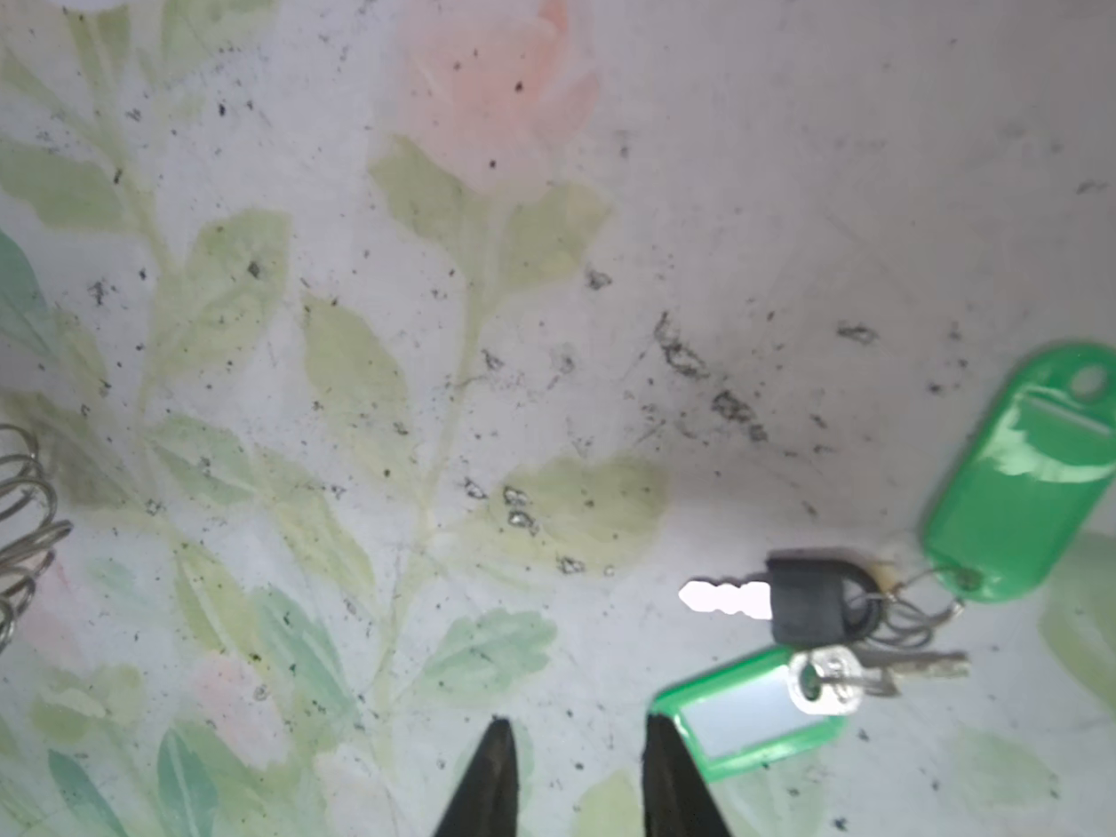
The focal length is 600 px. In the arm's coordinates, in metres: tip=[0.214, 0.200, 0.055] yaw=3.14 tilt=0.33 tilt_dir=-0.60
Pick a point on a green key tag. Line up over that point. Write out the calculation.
Green key tag: at (1066, 425)
Where the gripper would land: (639, 579)
Error right in the image ~ 0.076 m
Error up in the image ~ 0.042 m
Image right, in the arm's axes = (cos(yaw), sin(yaw)) = (cos(3.14), sin(3.14)) = (-1.000, 0.002)
Image up, in the arm's axes = (-sin(yaw), cos(yaw)) = (-0.002, -1.000)
Move = error right * image right + error up * image up = 0.076 * (-1.000, 0.002) + 0.042 * (-0.002, -1.000) = (-0.076, -0.042) m
Target = tip + move = (0.214, 0.200) + (-0.076, -0.042) = (0.138, 0.158) m
Length of the move = sqrt((-0.076)**2 + (-0.042)**2) = 0.087 m
Lined up before moving (within 0.02 m)? 0.087 >= 0.02, so no
